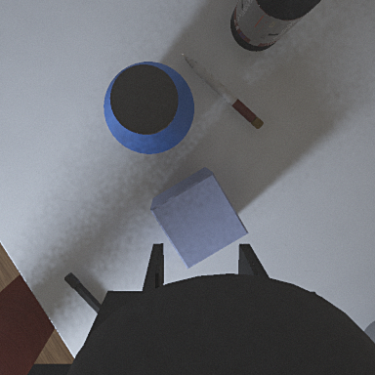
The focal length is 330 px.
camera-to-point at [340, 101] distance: 11 inches
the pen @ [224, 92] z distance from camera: 10 inches
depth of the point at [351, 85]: 11 inches
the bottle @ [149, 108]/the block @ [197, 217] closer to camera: the bottle
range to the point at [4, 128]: 11 inches
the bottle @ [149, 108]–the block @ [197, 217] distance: 4 inches
